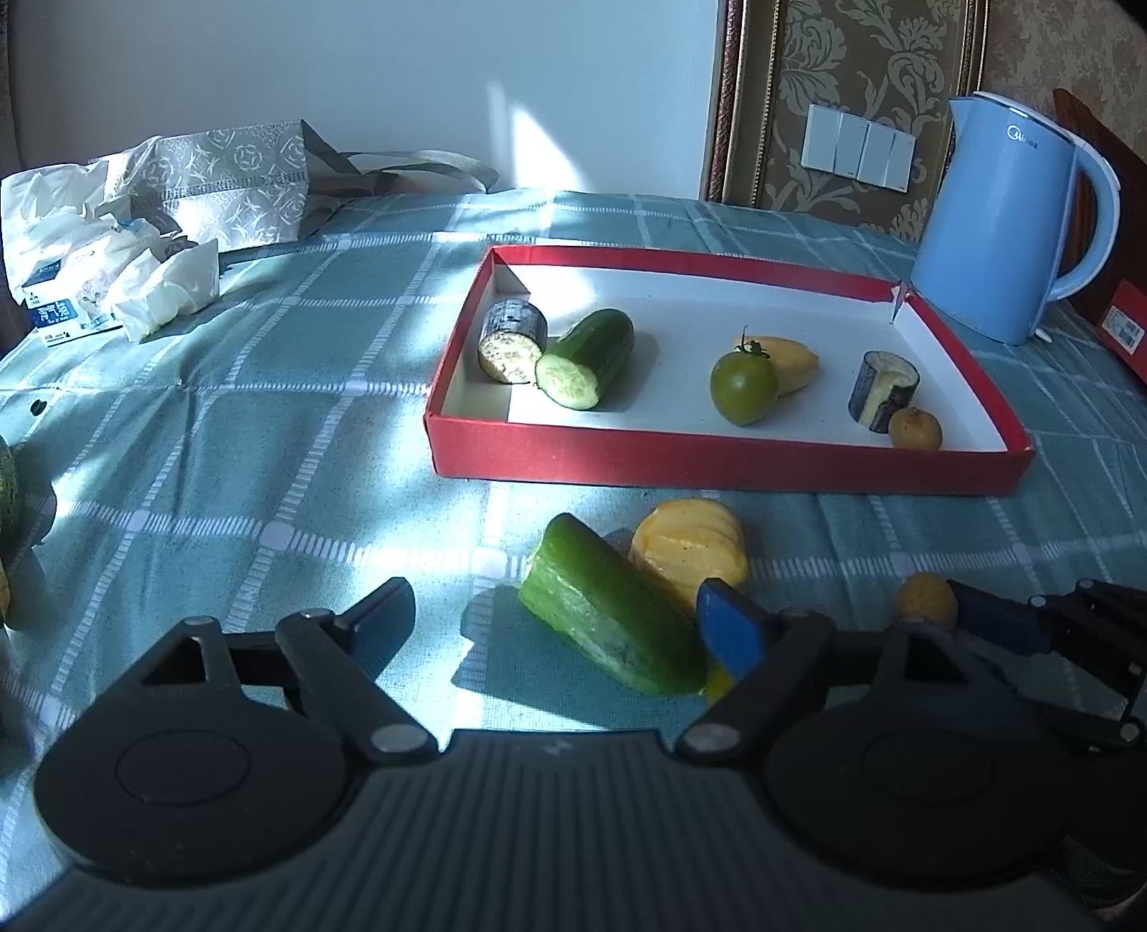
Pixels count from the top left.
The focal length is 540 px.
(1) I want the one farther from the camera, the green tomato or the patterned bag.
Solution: the patterned bag
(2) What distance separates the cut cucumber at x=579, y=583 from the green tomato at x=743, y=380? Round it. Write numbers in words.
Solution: five inches
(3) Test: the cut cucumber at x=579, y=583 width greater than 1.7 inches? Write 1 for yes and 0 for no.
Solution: 0
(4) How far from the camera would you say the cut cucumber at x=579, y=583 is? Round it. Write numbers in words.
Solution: six inches
